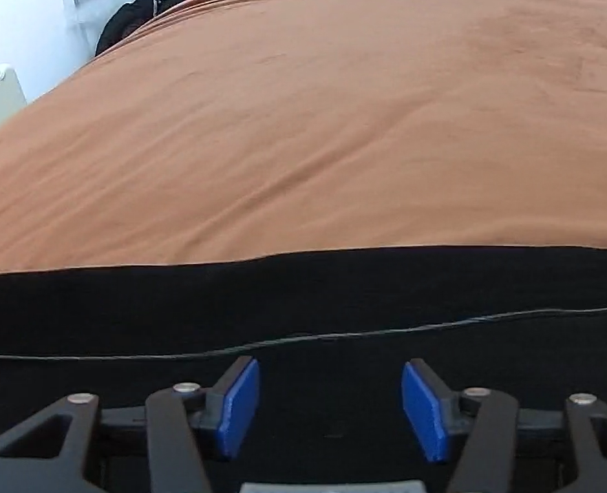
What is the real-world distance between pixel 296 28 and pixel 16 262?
1.917ft

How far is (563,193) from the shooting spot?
299mm

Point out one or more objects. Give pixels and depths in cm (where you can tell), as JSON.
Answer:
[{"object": "bedspread", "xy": [371, 109], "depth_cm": 44.7}, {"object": "pants", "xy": [338, 309]}]

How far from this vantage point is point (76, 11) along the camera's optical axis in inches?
82.58

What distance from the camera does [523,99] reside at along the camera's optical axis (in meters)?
0.426

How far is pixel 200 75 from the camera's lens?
2.058 feet

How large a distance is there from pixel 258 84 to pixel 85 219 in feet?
0.888

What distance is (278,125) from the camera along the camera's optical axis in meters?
0.452

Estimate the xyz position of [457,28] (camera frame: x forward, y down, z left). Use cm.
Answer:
(64.4, -32.7, -22.4)

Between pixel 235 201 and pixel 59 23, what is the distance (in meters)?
2.275

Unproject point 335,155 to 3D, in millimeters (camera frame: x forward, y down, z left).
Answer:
(387, -74, -26)

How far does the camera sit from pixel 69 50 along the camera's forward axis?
210.1 centimetres

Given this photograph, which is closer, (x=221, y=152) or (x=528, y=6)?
(x=221, y=152)

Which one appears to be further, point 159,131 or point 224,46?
point 224,46

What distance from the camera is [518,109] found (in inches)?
16.13

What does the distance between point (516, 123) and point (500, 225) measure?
6.24 inches

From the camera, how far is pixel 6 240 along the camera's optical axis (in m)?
0.386
